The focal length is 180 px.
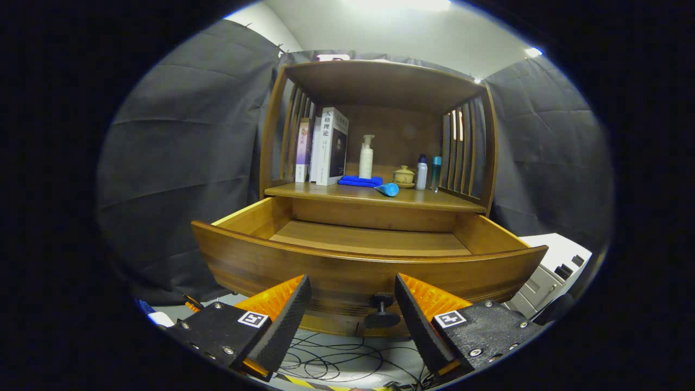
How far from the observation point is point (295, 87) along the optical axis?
0.398m

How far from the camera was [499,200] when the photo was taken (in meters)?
0.884

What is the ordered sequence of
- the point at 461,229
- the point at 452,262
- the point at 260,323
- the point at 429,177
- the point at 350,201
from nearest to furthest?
the point at 260,323 < the point at 452,262 < the point at 350,201 < the point at 461,229 < the point at 429,177

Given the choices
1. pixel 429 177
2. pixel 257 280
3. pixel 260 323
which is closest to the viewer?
pixel 260 323

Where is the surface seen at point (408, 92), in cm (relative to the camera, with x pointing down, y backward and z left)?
(-39.6, -43.1, -17.7)

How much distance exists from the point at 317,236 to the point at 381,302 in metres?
0.281

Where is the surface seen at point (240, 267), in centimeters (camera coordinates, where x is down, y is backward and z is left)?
(9.1, -17.2, 13.5)

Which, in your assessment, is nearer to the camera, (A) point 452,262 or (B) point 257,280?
(A) point 452,262

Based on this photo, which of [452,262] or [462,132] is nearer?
[452,262]

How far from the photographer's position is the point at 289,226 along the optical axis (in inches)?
17.29

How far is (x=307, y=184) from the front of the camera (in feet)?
1.627

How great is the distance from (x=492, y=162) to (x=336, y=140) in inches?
17.32

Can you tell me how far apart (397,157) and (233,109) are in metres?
0.921

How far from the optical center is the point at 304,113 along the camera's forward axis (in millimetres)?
507

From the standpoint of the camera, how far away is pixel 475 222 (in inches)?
13.62

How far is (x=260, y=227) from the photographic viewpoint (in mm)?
321

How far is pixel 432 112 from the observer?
567 millimetres

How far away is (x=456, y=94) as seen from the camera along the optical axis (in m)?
0.367

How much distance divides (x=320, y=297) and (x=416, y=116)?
2.432 ft

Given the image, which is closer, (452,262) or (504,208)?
(452,262)

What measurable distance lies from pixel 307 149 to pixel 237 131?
0.601 meters

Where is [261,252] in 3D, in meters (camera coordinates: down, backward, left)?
(0.059, -0.160, 0.093)

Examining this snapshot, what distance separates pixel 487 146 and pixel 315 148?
0.484 m
